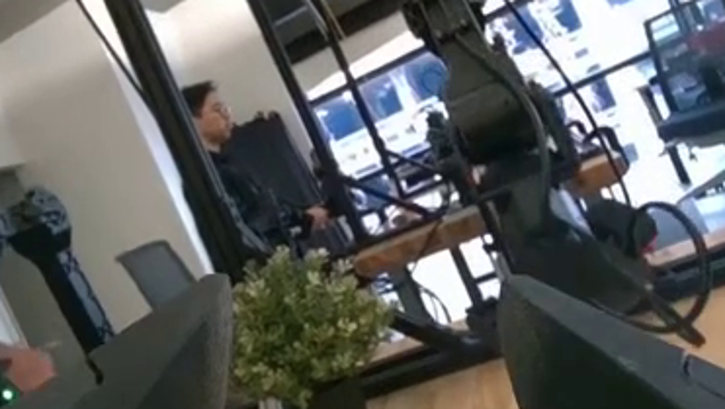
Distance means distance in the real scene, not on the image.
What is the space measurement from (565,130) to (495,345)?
36.8 cm

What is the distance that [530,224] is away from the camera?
44.3cm

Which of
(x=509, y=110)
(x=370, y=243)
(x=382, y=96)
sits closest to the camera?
(x=509, y=110)

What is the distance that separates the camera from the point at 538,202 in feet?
1.456

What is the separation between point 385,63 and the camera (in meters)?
4.229

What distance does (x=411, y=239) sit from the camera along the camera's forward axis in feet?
6.118

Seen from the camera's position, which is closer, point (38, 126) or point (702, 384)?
point (702, 384)

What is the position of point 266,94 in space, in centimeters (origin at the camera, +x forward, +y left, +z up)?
(409.9, 62.6, 71.2)

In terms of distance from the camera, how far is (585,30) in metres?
4.251

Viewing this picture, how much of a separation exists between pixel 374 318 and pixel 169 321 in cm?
57.0

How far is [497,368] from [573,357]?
69.2 cm

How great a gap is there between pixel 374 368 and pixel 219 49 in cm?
369.0

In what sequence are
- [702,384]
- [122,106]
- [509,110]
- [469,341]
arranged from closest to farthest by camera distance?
[702,384] → [509,110] → [469,341] → [122,106]

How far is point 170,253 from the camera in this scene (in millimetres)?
2827

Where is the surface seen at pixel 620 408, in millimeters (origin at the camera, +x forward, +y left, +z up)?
(77, -30, -24)

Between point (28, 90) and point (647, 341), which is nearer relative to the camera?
point (647, 341)

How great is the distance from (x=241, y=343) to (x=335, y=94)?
124.10 inches

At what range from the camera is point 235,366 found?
62.8 centimetres

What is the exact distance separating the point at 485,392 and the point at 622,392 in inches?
25.62

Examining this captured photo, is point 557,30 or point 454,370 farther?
point 557,30

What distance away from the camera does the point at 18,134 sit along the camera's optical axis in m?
4.076

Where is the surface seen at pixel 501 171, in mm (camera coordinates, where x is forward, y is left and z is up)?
(479, -102, 25)

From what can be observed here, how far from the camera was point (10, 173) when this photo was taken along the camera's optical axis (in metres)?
4.065
